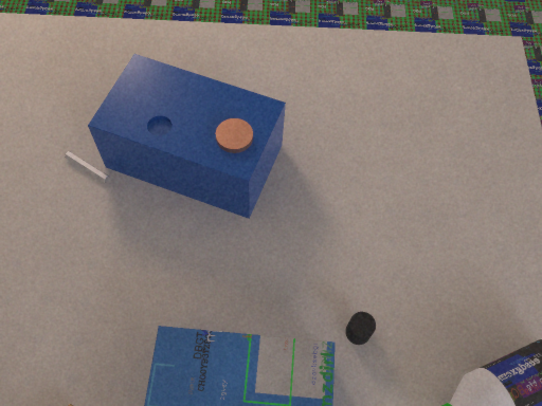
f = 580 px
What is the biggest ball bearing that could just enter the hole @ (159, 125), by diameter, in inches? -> 1 in
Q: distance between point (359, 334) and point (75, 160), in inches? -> 14 in
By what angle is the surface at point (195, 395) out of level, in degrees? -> 0°
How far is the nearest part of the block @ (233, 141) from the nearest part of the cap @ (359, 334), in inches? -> 6 in
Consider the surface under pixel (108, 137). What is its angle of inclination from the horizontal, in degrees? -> 89°
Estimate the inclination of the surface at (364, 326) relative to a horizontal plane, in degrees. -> 0°
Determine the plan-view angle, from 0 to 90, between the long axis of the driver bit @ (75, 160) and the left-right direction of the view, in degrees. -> 33°
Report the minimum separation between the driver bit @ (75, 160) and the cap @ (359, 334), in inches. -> 11 in
